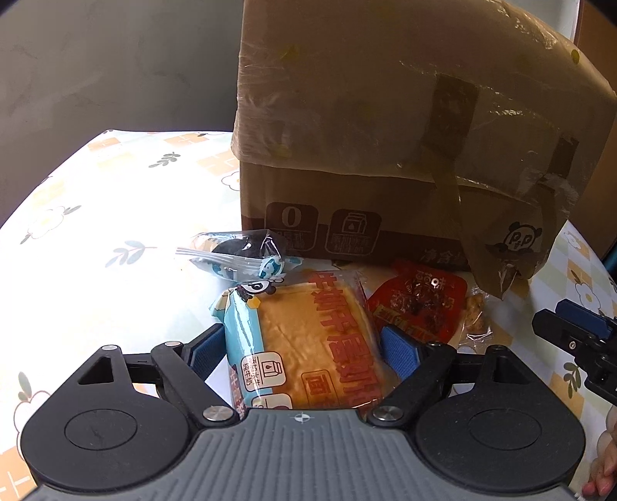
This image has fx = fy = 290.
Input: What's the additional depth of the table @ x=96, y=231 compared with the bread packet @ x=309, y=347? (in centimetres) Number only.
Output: 11
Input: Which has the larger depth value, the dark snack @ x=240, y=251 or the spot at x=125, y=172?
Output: spot at x=125, y=172
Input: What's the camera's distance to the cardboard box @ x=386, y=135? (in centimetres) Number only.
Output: 14
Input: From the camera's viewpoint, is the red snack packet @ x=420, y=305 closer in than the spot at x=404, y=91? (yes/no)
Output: No.
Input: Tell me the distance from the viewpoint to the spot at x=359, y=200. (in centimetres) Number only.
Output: 18
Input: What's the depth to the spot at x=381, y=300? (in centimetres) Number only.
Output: 20
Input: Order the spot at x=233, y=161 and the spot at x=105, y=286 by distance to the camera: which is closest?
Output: spot at x=105, y=286
